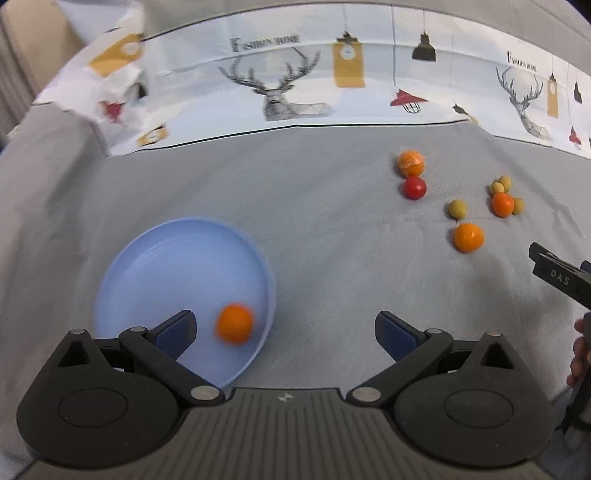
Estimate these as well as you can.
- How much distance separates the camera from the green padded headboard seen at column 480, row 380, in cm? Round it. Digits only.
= green padded headboard not visible
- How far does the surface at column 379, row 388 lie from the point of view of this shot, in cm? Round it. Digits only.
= 6
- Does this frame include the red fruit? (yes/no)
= yes
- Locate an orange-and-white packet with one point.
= orange-and-white packet not visible
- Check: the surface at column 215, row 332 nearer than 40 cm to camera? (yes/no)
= yes
